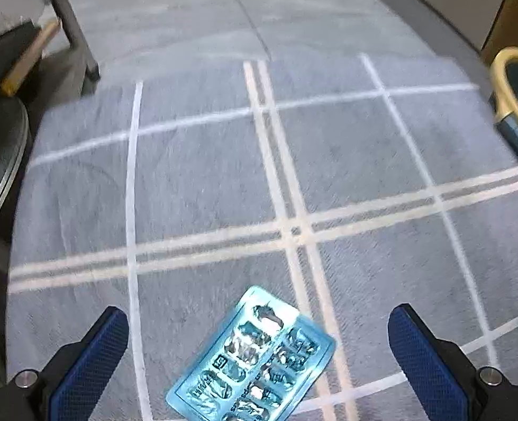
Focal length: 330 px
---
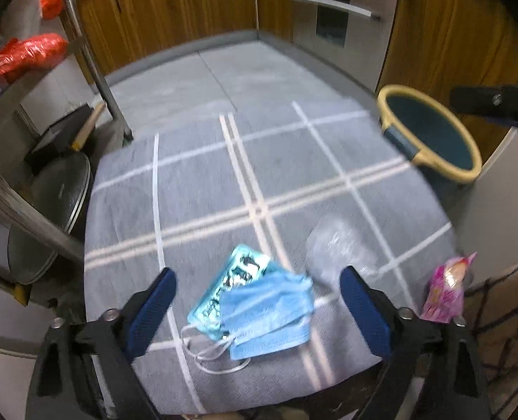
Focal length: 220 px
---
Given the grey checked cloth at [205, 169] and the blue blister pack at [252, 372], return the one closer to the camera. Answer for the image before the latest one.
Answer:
the blue blister pack
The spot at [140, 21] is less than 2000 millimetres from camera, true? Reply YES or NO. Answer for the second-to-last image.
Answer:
YES
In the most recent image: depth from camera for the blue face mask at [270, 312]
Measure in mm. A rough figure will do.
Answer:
157 millimetres
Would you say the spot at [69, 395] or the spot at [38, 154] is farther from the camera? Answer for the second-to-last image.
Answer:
the spot at [38, 154]
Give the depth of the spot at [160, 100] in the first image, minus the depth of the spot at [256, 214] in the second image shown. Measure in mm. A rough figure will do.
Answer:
53 millimetres
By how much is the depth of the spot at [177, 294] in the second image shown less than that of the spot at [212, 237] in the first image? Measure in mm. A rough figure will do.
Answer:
33 millimetres
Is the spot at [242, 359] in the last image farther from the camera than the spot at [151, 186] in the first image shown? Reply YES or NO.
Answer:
NO
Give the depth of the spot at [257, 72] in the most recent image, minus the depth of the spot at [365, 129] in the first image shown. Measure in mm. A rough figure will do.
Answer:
617 millimetres
